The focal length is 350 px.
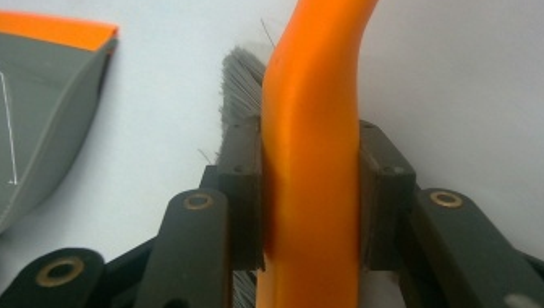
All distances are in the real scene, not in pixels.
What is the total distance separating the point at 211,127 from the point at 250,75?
31 millimetres

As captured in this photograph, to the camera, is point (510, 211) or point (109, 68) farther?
point (109, 68)

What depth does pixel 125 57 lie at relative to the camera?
7.15 inches

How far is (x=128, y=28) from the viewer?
7.14 inches

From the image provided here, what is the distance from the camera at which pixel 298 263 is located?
8.0 centimetres

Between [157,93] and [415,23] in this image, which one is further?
[157,93]

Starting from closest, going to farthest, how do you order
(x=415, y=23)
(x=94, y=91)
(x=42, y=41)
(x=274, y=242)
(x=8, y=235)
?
1. (x=274, y=242)
2. (x=415, y=23)
3. (x=94, y=91)
4. (x=42, y=41)
5. (x=8, y=235)

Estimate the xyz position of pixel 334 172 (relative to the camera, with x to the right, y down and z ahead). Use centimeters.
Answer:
(1.4, 0.4, 7.9)

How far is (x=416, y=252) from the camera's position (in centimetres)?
7.1

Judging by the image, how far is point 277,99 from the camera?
76mm

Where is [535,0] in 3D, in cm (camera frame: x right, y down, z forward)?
(7.0, -4.1, 9.2)

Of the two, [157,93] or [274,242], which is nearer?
[274,242]

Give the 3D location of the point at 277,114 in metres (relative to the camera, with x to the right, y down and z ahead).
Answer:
(0.001, -0.009, 0.077)

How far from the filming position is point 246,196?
0.246 feet

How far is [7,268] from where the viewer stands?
0.238 m

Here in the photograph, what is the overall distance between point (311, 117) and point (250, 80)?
62mm

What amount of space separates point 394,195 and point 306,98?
0.091 feet

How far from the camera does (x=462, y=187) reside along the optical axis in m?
0.099

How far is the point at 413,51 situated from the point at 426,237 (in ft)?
0.215

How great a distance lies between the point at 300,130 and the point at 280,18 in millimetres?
74

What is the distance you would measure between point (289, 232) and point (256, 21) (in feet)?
0.304

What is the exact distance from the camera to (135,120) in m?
0.176

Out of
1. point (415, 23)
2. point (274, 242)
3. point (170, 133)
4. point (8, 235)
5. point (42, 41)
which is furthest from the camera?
point (8, 235)
